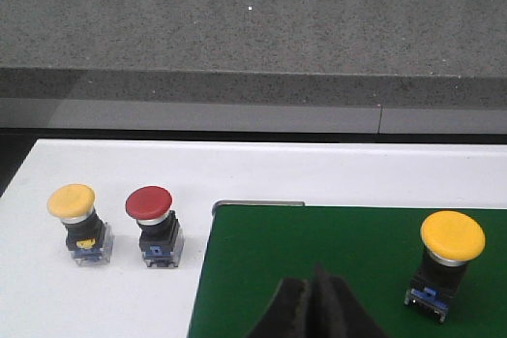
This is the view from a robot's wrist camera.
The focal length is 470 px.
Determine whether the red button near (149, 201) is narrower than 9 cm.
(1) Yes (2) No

1

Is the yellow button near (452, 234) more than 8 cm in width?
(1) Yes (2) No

2

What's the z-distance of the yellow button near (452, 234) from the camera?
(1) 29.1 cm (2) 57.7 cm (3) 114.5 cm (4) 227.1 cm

1

